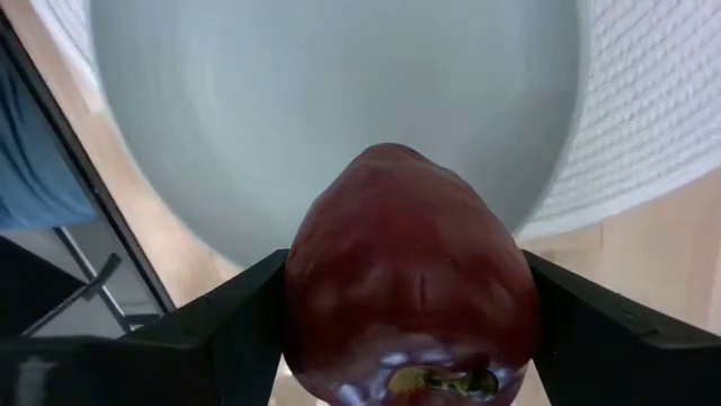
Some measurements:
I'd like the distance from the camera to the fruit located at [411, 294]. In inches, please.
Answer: 2.8
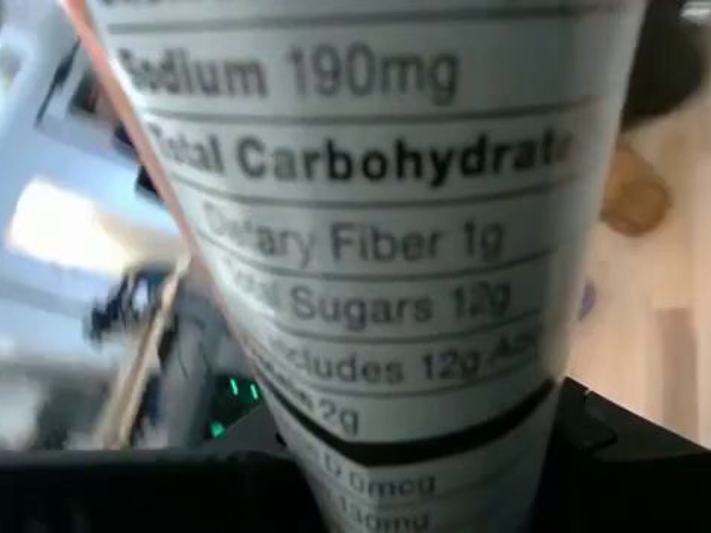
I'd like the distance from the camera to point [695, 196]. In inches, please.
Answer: 17.3
